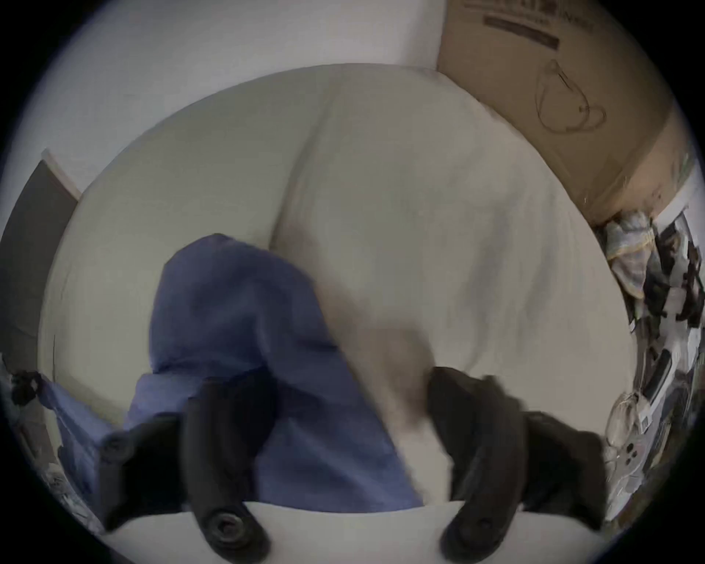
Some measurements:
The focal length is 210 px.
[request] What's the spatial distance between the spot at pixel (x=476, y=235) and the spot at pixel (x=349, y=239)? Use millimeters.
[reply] 89
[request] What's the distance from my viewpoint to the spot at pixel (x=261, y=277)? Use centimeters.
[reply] 11.3
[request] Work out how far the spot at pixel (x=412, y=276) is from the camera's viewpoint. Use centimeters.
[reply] 11.5
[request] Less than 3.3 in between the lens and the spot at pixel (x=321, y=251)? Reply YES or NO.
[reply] NO
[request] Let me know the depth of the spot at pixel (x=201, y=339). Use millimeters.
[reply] 102
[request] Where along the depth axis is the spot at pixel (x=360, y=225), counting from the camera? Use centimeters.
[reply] 12.7
